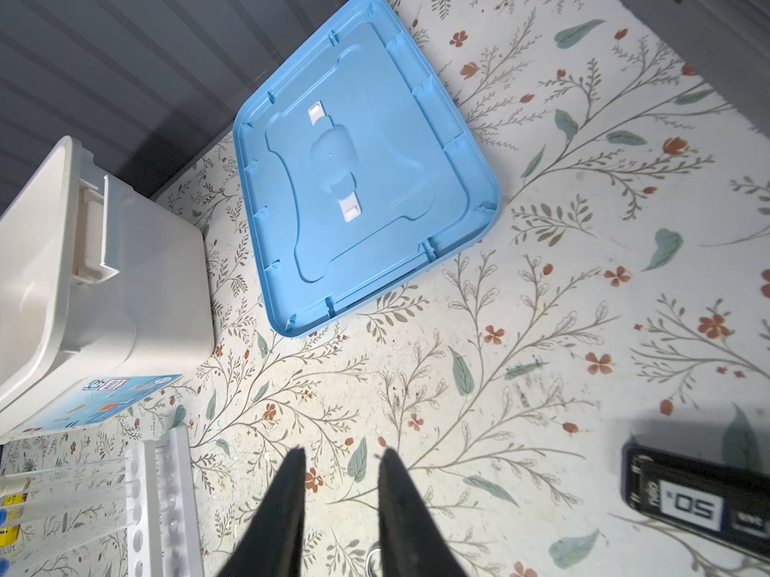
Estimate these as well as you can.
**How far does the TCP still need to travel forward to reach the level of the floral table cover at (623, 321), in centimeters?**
about 10.7 centimeters

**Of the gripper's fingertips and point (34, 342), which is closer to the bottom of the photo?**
the gripper's fingertips

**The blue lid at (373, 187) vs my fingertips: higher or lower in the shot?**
higher

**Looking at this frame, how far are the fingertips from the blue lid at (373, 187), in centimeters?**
about 26.7 centimeters

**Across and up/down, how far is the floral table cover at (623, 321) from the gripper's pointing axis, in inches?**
right by 7.1 inches and down by 1.0 inches

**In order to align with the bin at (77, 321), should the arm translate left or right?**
left

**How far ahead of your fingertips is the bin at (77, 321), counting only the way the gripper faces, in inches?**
about 6.2 inches

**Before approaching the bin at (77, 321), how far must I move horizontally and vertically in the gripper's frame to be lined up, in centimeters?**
left by 20.7 centimeters and down by 5.5 centimeters

